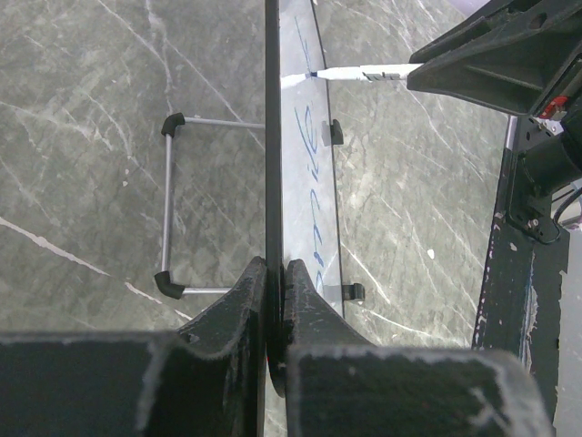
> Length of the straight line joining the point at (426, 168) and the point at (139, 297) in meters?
Measured point to point, the point at (426, 168) and the point at (139, 297) are 0.34 m apart.
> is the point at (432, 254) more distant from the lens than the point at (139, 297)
yes
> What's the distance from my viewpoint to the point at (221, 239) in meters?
The distance between the camera and the point at (221, 239) comes out to 0.33 m.
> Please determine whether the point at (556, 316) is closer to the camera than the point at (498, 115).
yes
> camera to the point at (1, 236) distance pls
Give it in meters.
From the viewpoint of this photo, the point at (1, 236) is 0.27 m away.
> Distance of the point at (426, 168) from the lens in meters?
The estimated depth of the point at (426, 168) from the camera is 0.46 m.
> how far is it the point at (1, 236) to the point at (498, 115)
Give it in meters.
The straight-line distance between the point at (1, 236) and the point at (498, 115) is 0.59 m.
